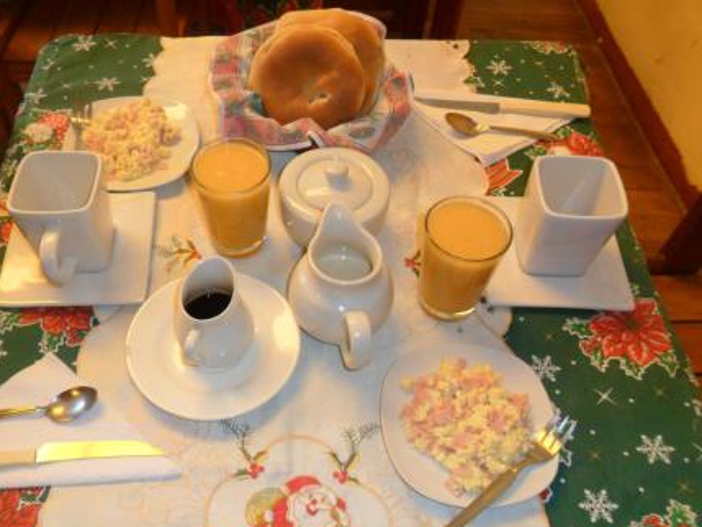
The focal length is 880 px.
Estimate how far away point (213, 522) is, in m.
0.67
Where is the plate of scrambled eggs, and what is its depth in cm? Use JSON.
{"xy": [463, 421], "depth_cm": 69.3}
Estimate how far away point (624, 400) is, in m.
0.74
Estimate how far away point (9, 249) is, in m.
0.81
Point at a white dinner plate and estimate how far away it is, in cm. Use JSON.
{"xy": [429, 465], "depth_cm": 68.5}
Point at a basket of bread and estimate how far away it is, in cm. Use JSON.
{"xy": [310, 82], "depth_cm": 87.1}
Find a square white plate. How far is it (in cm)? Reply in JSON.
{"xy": [87, 285], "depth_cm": 78.6}
